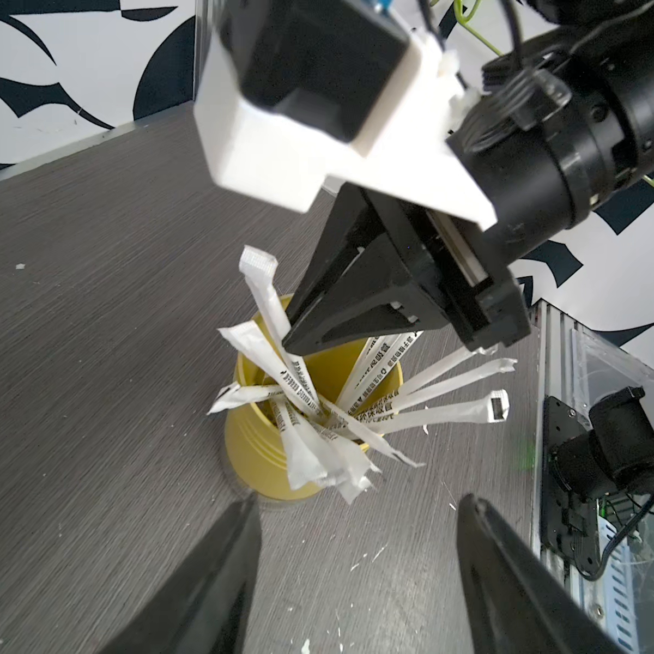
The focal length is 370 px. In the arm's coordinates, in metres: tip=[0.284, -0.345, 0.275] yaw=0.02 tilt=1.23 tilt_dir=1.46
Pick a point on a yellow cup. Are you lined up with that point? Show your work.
Yellow cup: pixel (259, 453)
Where the gripper would land if it went straight down: (238, 615)
Error right in the picture ≈ -0.015 m, ignoring height (the point only appears right of the landing spot because of the viewpoint)
Error up in the picture ≈ 0.071 m
Picture right, in the arm's axes = (cos(yaw), sin(yaw)) = (cos(0.02), sin(0.02)) = (1.000, 0.020)
Picture up, in the arm's axes = (-sin(yaw), cos(yaw)) = (-0.020, 1.000)
Move = error right × picture right + error up × picture up = -0.015 × (1.000, 0.020) + 0.071 × (-0.020, 1.000) = (-0.016, 0.071) m
New position = tip + move = (0.284, -0.345) + (-0.016, 0.071) = (0.268, -0.274) m
Length of the move = √((-0.016)² + 0.071²) = 0.073 m
Lined up (within 0.02 m)? 0.073 ≥ 0.02, so no
